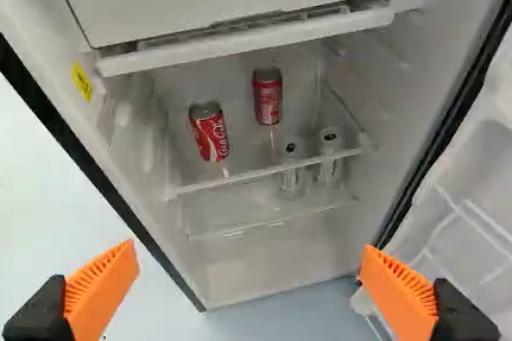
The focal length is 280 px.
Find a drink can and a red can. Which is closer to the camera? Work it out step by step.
Drink can: at (329, 138), depth ≈ 59.2 cm
Red can: at (208, 124), depth ≈ 47.5 cm
Compare the depths: 47.5 < 59.2
Closer: red can
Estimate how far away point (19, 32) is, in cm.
20.6
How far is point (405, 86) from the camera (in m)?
0.40
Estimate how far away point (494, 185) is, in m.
0.29
